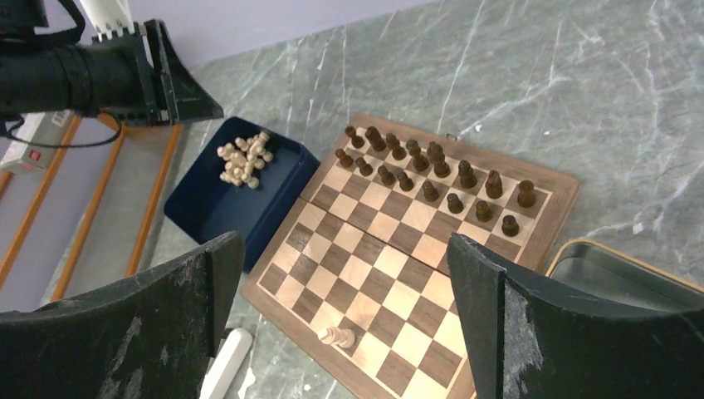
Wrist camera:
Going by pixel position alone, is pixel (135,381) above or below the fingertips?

below

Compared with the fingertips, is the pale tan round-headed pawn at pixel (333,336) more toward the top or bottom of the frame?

bottom

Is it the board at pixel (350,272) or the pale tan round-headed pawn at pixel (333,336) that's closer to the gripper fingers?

the pale tan round-headed pawn

